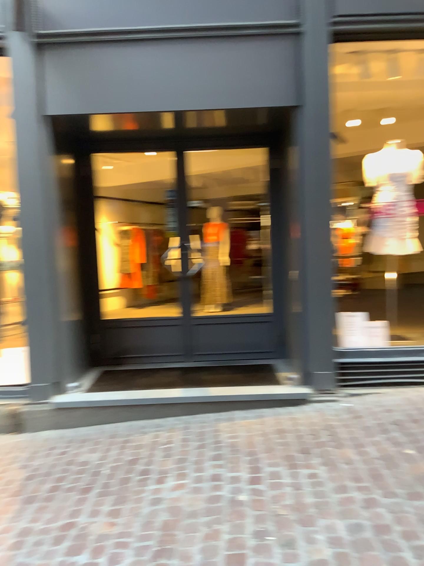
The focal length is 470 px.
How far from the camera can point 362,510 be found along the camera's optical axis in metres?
2.21

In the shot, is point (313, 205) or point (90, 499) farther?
point (313, 205)

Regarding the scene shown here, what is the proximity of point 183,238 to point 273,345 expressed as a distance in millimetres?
1411

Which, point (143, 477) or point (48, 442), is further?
point (48, 442)

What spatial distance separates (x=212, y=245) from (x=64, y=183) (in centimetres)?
152

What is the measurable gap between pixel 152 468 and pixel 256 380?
142 cm

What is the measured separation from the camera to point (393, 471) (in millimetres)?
2521

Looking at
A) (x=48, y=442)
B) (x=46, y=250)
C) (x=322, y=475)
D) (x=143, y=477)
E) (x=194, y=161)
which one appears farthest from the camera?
(x=194, y=161)

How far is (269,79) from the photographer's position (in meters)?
3.64

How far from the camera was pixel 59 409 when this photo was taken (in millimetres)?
3818

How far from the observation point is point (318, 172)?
362cm

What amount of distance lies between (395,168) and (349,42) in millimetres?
1068

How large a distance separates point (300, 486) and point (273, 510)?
0.25 meters

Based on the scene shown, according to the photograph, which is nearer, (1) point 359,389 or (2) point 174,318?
(1) point 359,389

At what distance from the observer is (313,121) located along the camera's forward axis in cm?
360

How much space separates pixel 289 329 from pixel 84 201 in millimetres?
2407

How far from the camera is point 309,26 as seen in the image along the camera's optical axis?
355 centimetres

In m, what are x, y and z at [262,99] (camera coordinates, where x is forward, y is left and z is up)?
(3.65, -0.40, 1.38)

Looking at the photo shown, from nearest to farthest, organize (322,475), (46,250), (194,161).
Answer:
(322,475), (46,250), (194,161)

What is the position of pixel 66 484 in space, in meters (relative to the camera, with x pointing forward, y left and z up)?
(2.77, 0.86, -1.23)

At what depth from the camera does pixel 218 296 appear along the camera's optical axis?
15.5 feet

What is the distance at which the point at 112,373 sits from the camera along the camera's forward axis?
4426 millimetres

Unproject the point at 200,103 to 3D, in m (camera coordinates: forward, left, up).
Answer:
(3.64, 0.08, 1.34)
